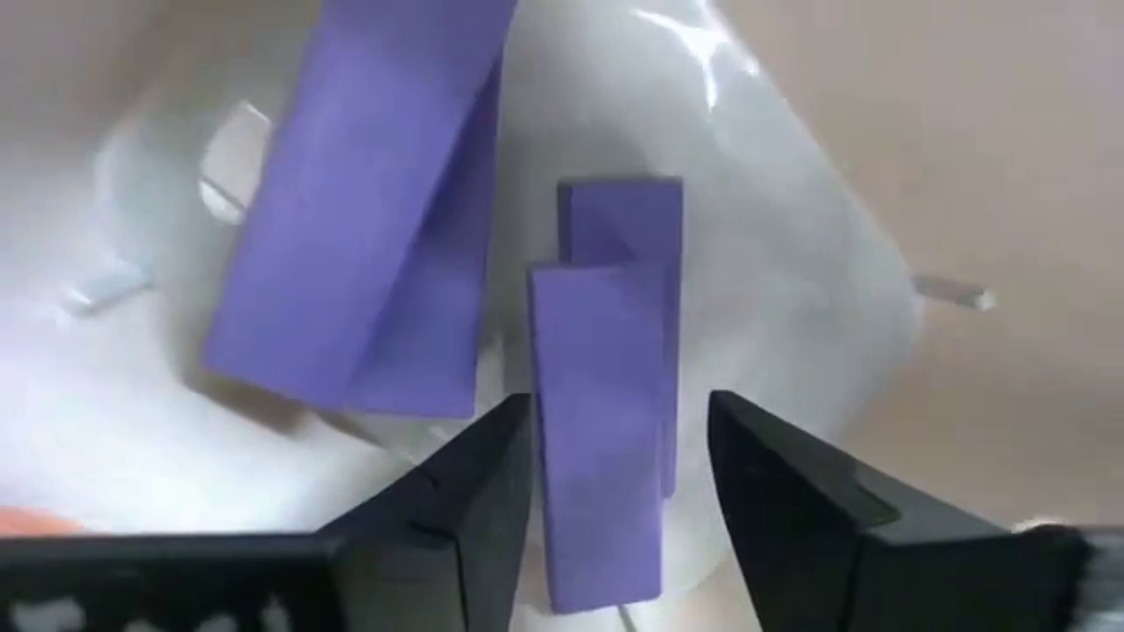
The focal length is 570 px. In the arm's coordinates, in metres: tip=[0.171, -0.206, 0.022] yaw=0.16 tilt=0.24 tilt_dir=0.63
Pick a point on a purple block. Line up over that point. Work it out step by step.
Purple block: at (599, 322)
Going straight down, the gripper lands at: (627, 412)
Error right in the picture ≈ -0.005 m
Error up in the picture ≈ 0.018 m
Picture right, in the arm's axes = (cos(yaw), sin(yaw)) = (cos(0.16), sin(0.16)) = (0.987, 0.159)
Picture up, in the arm's axes = (-sin(yaw), cos(yaw)) = (-0.159, 0.987)
Move = error right * picture right + error up * picture up = -0.005 * (0.987, 0.159) + 0.018 * (-0.159, 0.987) = (-0.008, 0.017) m
Goal = tip + move = (0.171, -0.206) + (-0.008, 0.017) = (0.163, -0.189) m
Length of the move = sqrt((-0.008)^2 + 0.017^2) = 0.019 m
Lined up before the move (within 0.02 m)? 0.019 < 0.02, so yes
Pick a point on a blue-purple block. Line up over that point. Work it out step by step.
Blue-purple block: at (345, 330)
Going straight down, the gripper lands at: (627, 412)
Error right in the picture ≈ -0.050 m
Error up in the picture ≈ 0.019 m
Picture right, in the arm's axes = (cos(yaw), sin(yaw)) = (cos(0.16), sin(0.16)) = (0.987, 0.159)
Picture up, in the arm's axes = (-sin(yaw), cos(yaw)) = (-0.159, 0.987)
Move = error right * picture right + error up * picture up = -0.050 * (0.987, 0.159) + 0.019 * (-0.159, 0.987) = (-0.052, 0.011) m
Goal = tip + move = (0.171, -0.206) + (-0.052, 0.011) = (0.119, -0.195) m
Length of the move = sqrt((-0.052)^2 + 0.011^2) = 0.053 m
Lined up before the move (within 0.02 m)? 0.053 >= 0.02, so no
